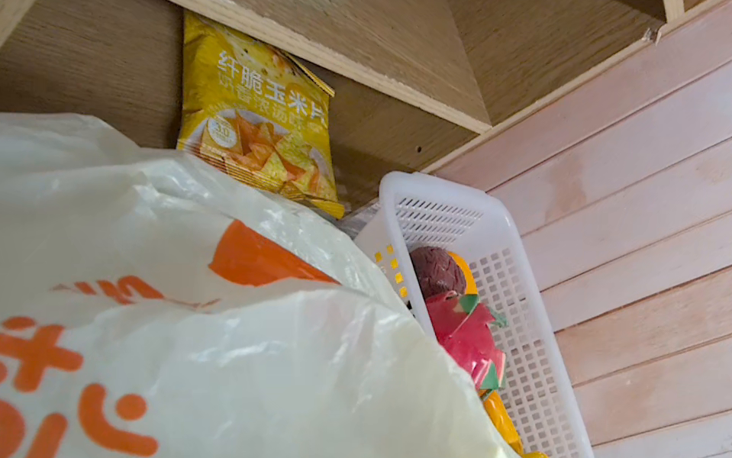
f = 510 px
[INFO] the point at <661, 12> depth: 34.3 centimetres
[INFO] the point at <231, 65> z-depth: 41.8 centimetres
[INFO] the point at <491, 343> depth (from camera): 43.4 centimetres
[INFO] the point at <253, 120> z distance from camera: 41.0 centimetres
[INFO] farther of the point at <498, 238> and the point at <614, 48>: The point at <498, 238>
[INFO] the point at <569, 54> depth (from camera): 38.1 centimetres
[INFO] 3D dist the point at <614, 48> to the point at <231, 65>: 27.3 centimetres
